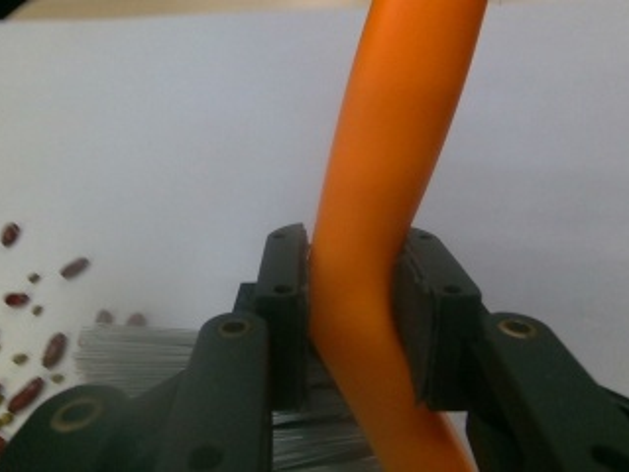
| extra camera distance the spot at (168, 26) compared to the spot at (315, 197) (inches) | 6.0 |
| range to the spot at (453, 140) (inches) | 8.4 |
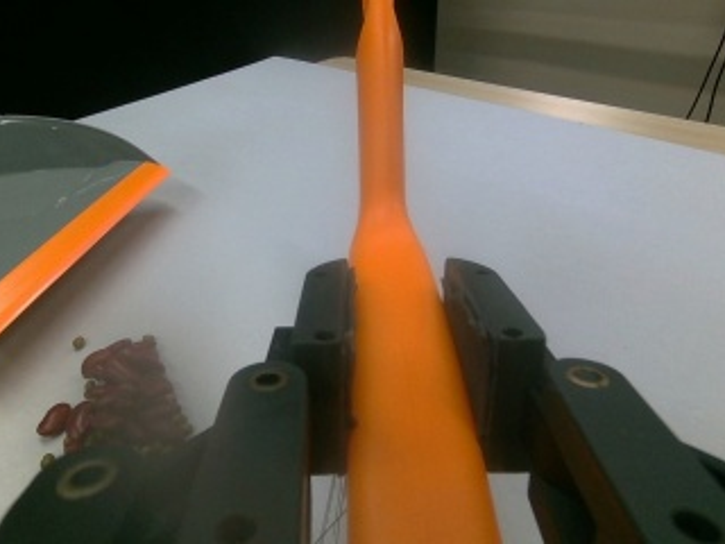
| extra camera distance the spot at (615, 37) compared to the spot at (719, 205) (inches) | 37.8 |
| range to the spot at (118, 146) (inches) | 12.0 |
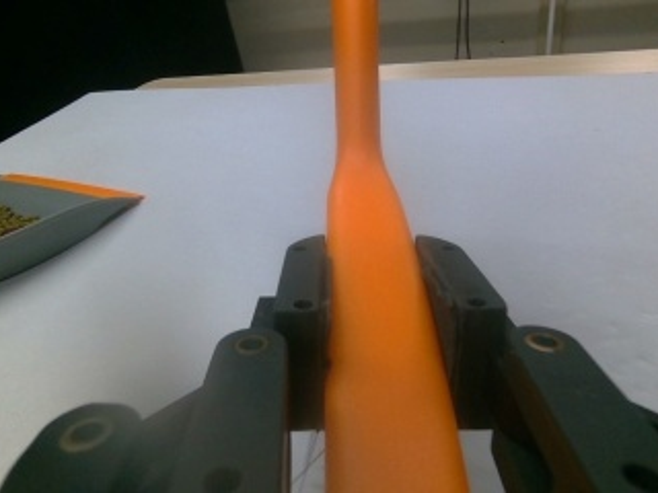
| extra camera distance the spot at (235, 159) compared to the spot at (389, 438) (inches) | 10.0 |
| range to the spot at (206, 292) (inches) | 8.4 |
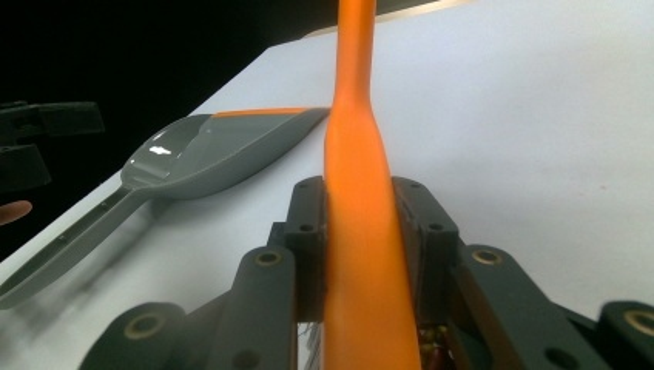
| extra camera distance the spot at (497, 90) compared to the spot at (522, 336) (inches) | 6.8 |
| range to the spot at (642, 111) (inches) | 6.3 |
